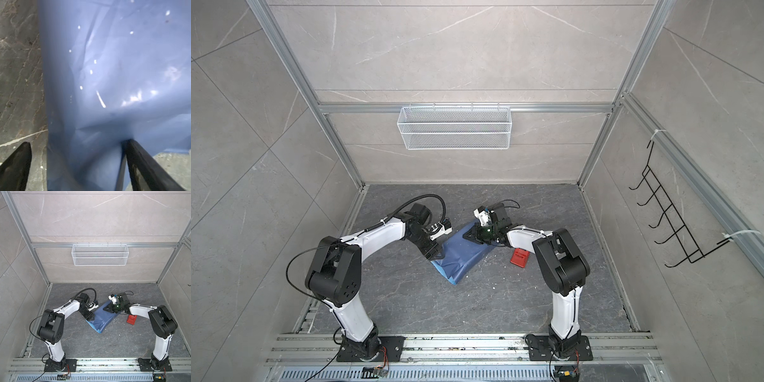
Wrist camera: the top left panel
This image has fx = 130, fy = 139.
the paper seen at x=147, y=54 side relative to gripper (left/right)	right
